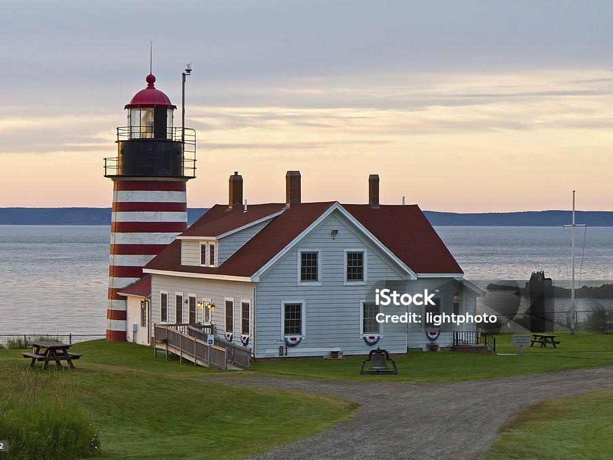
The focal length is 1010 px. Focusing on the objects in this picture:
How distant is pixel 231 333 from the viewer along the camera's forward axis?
37853 millimetres

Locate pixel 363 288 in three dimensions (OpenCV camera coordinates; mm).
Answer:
(2158, 2236, 38644)

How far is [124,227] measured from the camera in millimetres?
46338

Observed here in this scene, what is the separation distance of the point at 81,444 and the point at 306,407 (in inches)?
310

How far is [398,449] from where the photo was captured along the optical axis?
18.9 m

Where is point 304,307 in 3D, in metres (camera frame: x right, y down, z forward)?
(-0.08, 2.87, 37.50)

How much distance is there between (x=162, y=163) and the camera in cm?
4588

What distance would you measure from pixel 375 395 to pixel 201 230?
15949mm

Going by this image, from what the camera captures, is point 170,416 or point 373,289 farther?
point 373,289

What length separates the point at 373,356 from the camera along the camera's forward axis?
33551 mm

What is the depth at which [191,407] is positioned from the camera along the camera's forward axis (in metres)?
23.7

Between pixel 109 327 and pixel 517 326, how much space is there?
2188 cm

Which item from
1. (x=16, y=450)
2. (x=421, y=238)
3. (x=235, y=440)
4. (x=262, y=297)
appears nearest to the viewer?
(x=16, y=450)

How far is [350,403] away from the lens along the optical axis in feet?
84.5

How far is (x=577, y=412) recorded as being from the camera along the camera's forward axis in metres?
24.1

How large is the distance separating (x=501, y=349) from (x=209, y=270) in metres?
13.0

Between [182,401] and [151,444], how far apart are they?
433cm

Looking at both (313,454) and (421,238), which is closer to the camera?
(313,454)

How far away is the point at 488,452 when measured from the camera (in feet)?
60.9

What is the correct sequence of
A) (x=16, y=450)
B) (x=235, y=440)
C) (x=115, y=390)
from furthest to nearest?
1. (x=115, y=390)
2. (x=235, y=440)
3. (x=16, y=450)

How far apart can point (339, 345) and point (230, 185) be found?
10882 mm

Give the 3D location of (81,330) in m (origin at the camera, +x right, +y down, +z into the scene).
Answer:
(-15.42, 6.86, 69.06)

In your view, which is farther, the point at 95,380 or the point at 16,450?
the point at 95,380
